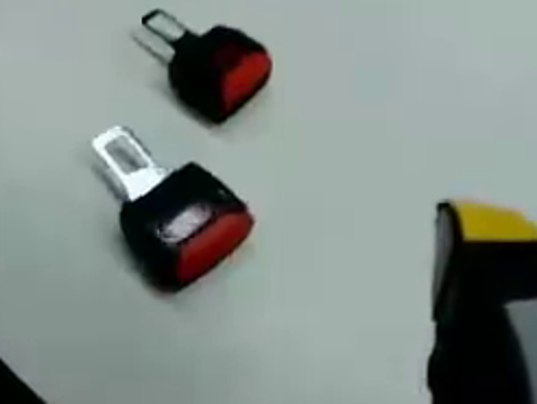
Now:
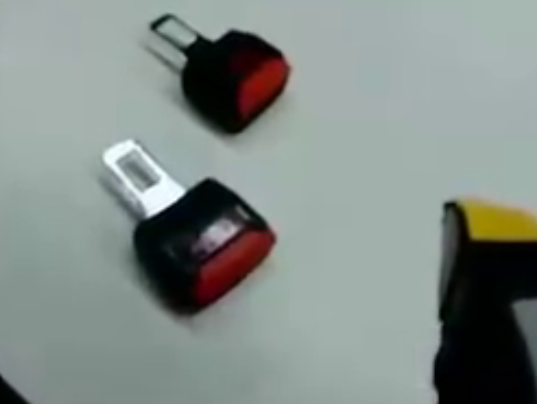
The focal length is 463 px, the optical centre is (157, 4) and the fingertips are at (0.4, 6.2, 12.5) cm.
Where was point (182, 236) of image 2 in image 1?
[165, 217]
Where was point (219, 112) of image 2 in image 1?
[204, 102]
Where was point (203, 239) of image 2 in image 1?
[185, 220]
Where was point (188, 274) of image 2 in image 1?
[171, 252]
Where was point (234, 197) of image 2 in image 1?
[216, 181]
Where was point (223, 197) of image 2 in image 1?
[205, 181]
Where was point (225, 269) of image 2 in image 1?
[206, 249]
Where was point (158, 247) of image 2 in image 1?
[142, 227]
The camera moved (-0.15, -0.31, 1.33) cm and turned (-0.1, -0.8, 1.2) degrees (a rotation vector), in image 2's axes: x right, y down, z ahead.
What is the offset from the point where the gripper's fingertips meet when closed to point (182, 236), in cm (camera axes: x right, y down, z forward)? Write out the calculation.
Match in image 1: (165, 217)
Lens distortion: too large to triangulate
Depth by eye: about 17.9 cm
Right of the camera: about 1.1 cm
Down from the camera: about 9.9 cm
Offset = (right, down, depth) - fingertips = (1.1, 9.9, 17.9) - (0.4, 6.2, 12.5) = (0.7, 3.7, 5.4) cm
Between the fingers? no
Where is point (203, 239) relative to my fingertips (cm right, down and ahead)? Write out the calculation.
Match in image 1: (185, 220)
Lens distortion: too large to triangulate
Depth by eye: about 17.7 cm
Right of the camera: about 2.0 cm
Down from the camera: about 10.0 cm
Offset = (right, down, depth) - fingertips = (2.0, 10.0, 17.7) - (0.4, 6.2, 12.5) = (1.6, 3.8, 5.2) cm
Between the fingers? no
